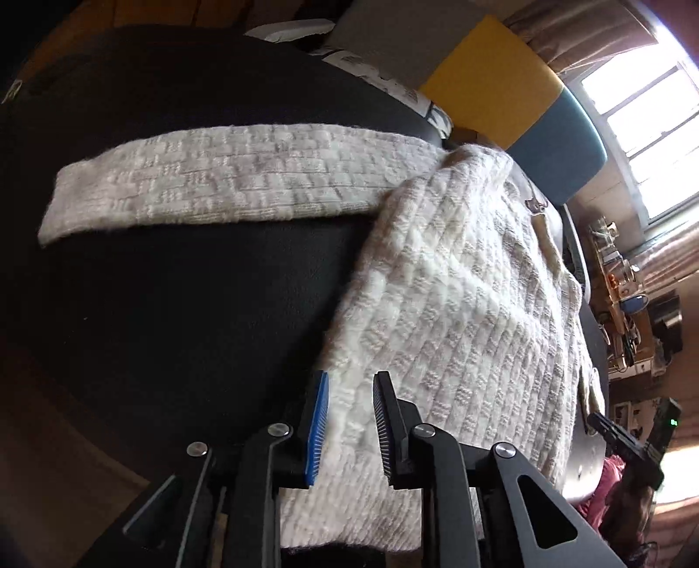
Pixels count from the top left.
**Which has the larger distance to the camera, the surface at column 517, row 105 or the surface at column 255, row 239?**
surface at column 517, row 105

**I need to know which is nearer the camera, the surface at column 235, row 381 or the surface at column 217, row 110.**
surface at column 235, row 381

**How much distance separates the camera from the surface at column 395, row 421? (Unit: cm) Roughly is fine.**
9

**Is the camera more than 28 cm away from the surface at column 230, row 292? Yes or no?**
no

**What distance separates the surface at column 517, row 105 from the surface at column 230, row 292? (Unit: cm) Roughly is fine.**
103

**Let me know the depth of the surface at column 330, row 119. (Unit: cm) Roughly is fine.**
25

